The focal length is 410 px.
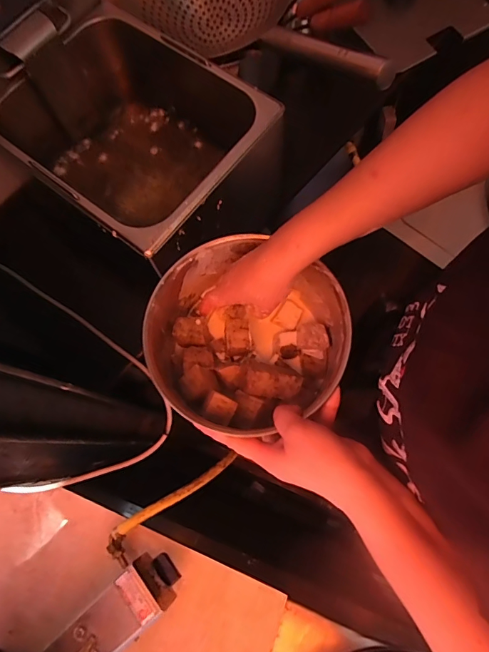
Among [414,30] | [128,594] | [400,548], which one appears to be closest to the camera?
[400,548]

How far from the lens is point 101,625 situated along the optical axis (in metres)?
0.619

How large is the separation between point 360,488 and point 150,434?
478mm

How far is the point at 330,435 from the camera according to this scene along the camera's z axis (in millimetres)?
340

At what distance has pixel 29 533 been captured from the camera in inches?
28.89

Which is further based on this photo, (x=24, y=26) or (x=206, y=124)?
(x=206, y=124)

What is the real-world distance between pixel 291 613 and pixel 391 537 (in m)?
0.508

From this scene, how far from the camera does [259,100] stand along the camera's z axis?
52.3 cm

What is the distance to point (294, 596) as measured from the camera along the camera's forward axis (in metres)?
0.702

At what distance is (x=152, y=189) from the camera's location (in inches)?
23.23

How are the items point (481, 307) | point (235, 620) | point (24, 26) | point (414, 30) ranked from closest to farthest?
point (481, 307) < point (24, 26) < point (235, 620) < point (414, 30)

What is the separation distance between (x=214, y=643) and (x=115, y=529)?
0.811 feet

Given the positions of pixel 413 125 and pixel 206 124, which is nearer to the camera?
pixel 413 125

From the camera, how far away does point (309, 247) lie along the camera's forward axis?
37.8cm

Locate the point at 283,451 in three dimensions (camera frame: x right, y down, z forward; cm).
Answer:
(3.3, 10.8, 34.9)

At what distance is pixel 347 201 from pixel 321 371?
0.703ft

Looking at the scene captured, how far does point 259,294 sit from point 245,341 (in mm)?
79

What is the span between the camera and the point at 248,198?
0.823 m

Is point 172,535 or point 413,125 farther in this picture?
point 172,535

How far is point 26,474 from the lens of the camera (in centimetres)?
57.1

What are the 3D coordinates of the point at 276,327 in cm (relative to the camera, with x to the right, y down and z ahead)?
(4.1, 0.1, 52.1)

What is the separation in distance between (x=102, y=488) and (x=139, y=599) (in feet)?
0.794

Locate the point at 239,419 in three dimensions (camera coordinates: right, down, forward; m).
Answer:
(-0.006, 0.101, 0.442)
